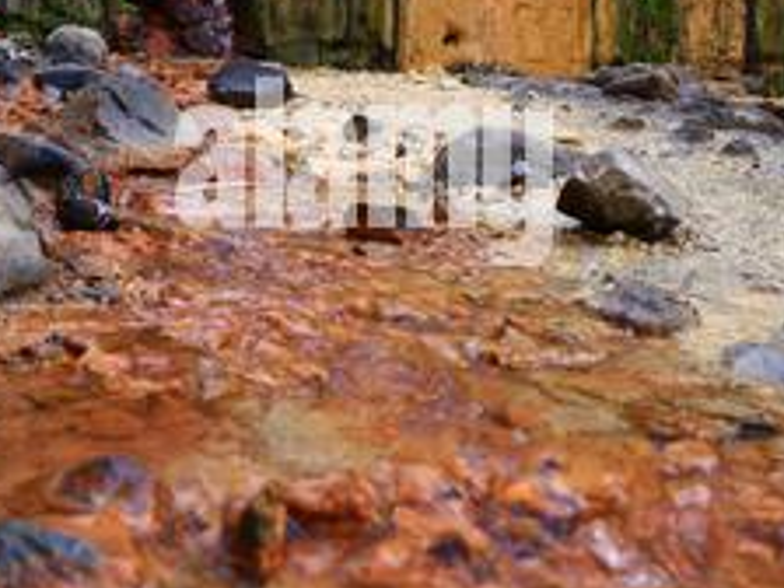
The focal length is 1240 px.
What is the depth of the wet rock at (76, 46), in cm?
597.3
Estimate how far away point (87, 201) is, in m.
3.174
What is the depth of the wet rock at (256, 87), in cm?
560.5
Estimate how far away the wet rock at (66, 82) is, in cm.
484.8
